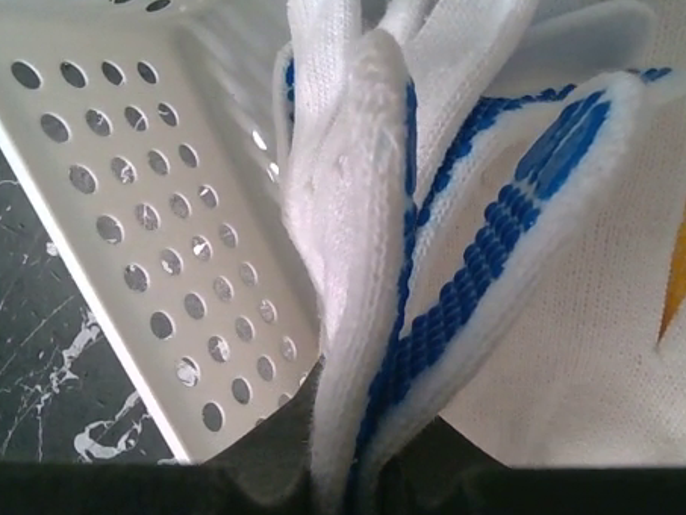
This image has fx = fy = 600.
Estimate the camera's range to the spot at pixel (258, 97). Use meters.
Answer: Approx. 0.212 meters
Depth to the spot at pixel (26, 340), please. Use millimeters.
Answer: Approx. 288 millimeters
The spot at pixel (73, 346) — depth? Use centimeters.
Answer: Approx. 27.9 centimeters
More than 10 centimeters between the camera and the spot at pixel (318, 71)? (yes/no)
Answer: Yes
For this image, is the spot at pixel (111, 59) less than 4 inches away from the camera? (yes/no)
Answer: No
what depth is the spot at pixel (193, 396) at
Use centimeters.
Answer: Approx. 16.7 centimeters
